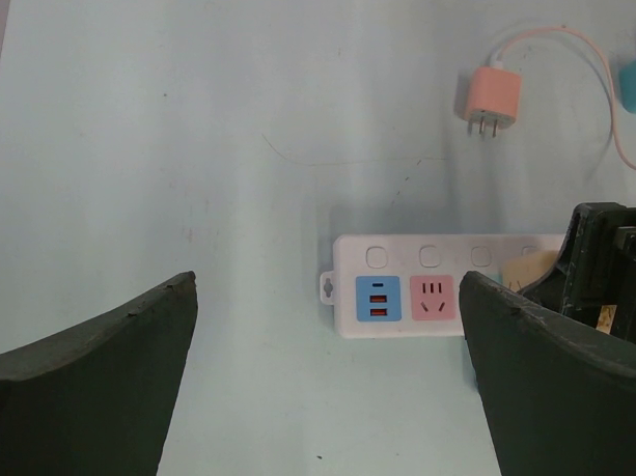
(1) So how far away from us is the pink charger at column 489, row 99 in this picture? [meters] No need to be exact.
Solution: Around 0.39 m.
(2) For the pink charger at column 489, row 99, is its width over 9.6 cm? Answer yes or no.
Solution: No.
